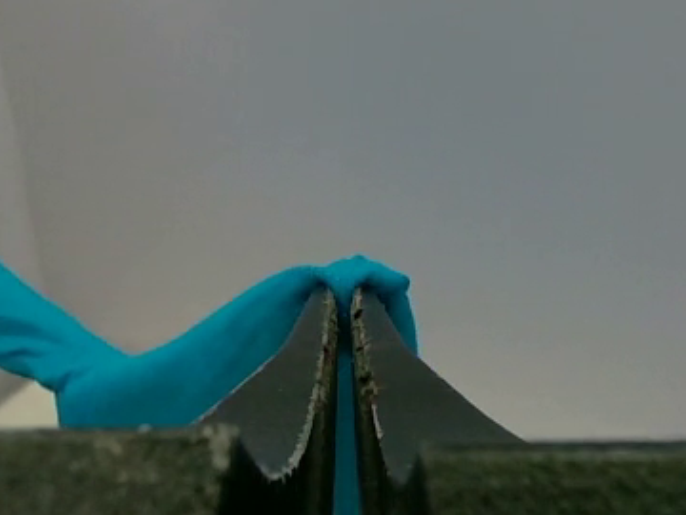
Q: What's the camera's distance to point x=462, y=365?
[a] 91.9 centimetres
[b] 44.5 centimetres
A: [a] 91.9 centimetres
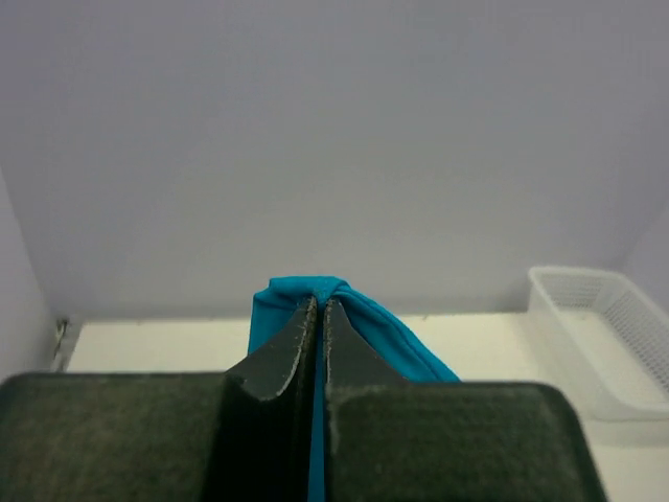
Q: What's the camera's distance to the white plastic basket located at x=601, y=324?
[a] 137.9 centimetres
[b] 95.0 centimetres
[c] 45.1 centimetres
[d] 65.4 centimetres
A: [b] 95.0 centimetres
